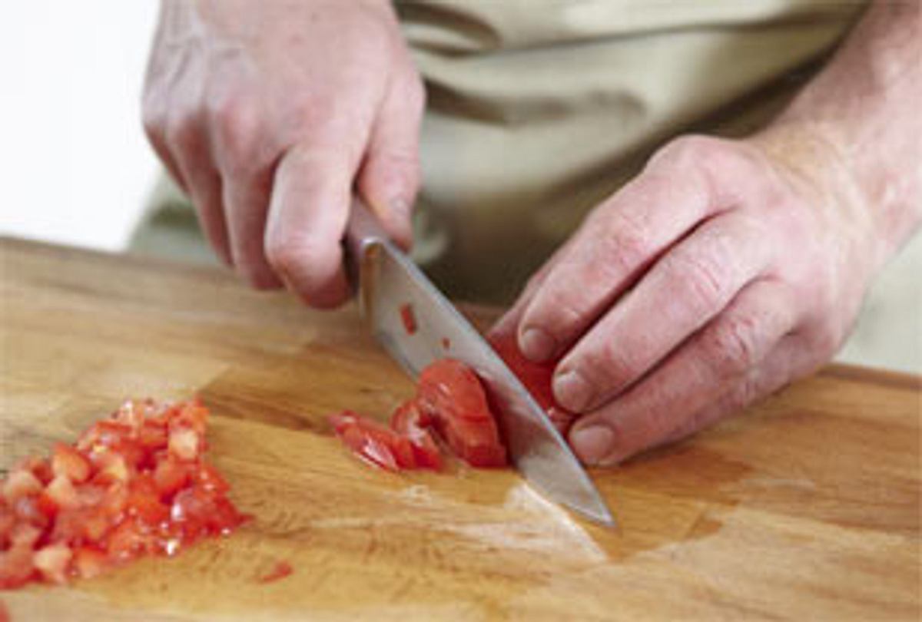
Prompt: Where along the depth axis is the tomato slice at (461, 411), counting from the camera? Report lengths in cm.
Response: 74.7 centimeters

